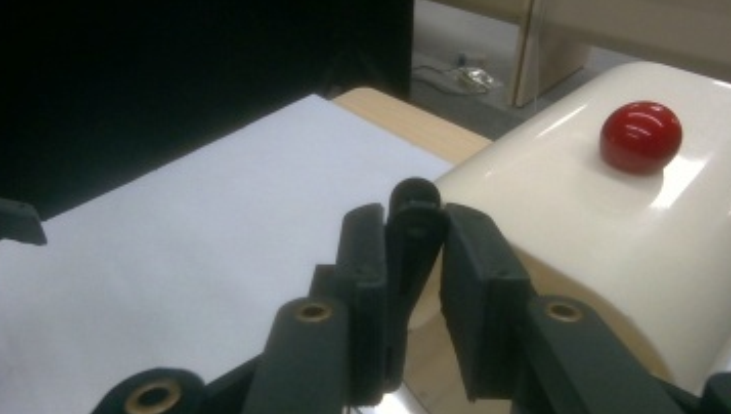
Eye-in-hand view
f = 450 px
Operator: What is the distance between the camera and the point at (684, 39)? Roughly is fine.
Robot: 1287 mm
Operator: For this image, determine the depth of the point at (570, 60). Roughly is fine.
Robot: 1908 mm
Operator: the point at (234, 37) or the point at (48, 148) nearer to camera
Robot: the point at (48, 148)
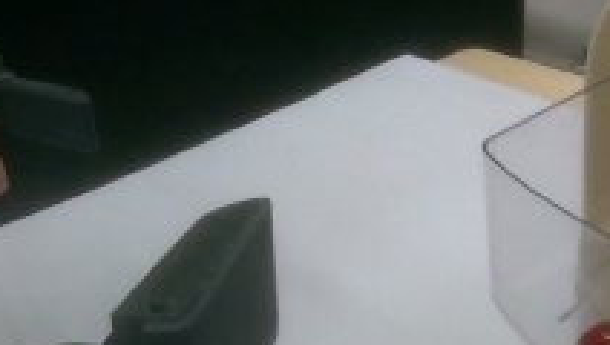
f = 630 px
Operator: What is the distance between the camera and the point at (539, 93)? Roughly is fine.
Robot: 572 mm
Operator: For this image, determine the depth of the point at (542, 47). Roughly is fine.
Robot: 2214 mm
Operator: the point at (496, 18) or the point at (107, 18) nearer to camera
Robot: the point at (107, 18)
